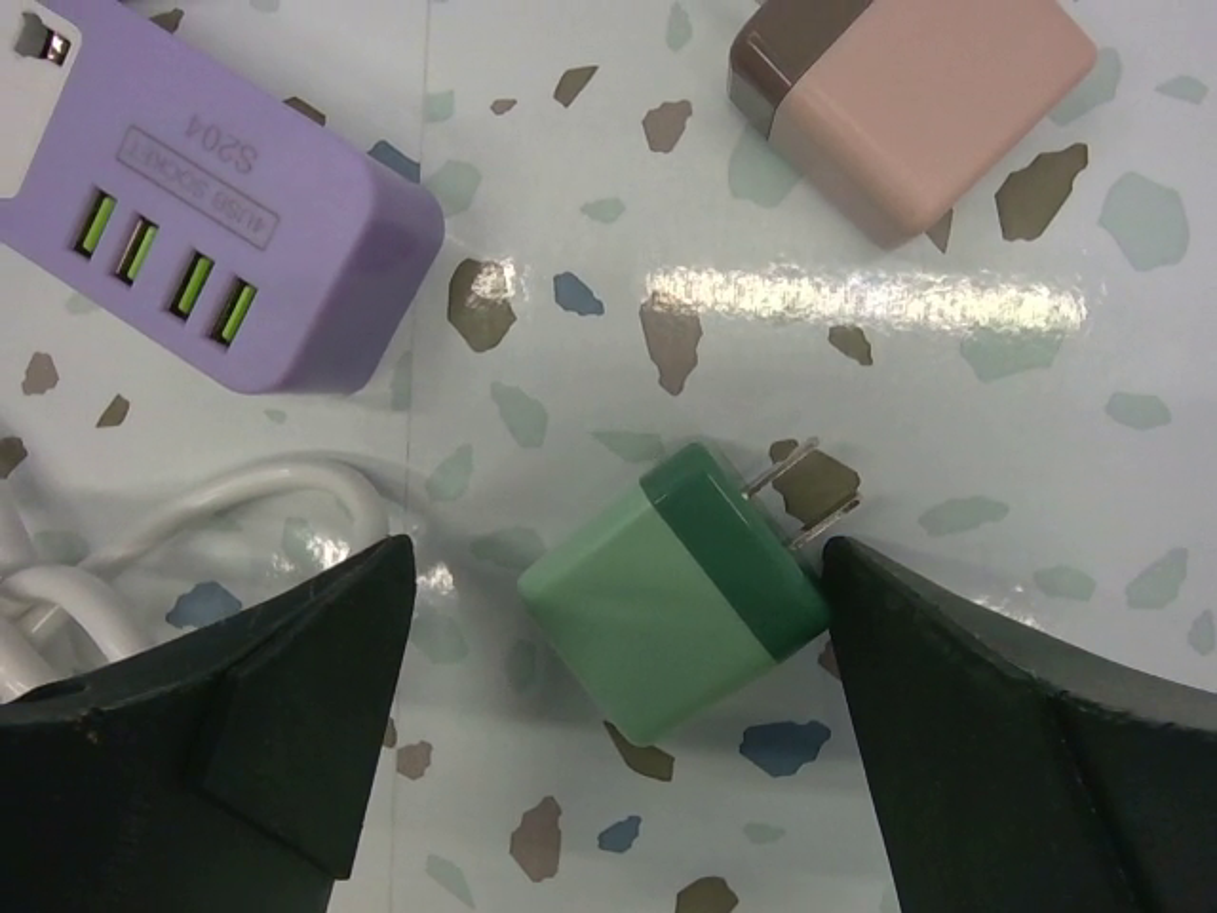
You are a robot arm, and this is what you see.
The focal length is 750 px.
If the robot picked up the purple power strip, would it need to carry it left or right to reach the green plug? right
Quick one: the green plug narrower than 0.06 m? yes
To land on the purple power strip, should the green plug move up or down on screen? up
